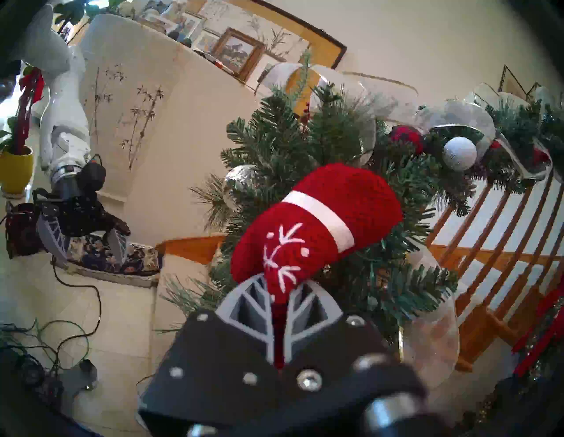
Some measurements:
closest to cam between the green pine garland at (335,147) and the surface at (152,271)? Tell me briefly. That's the green pine garland at (335,147).
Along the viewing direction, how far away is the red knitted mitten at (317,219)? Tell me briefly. It's 10.1 centimetres away.
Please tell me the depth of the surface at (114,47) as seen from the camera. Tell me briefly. Roughly 96.3 centimetres.
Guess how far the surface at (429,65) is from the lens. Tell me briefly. About 149.7 centimetres from the camera.
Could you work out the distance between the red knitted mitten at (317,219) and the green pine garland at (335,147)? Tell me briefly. Best guess: 13.7 centimetres.
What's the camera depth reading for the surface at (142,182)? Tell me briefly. 136.2 centimetres.
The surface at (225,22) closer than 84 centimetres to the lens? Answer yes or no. No
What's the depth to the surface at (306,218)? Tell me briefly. The surface at (306,218) sits about 10.1 centimetres away.
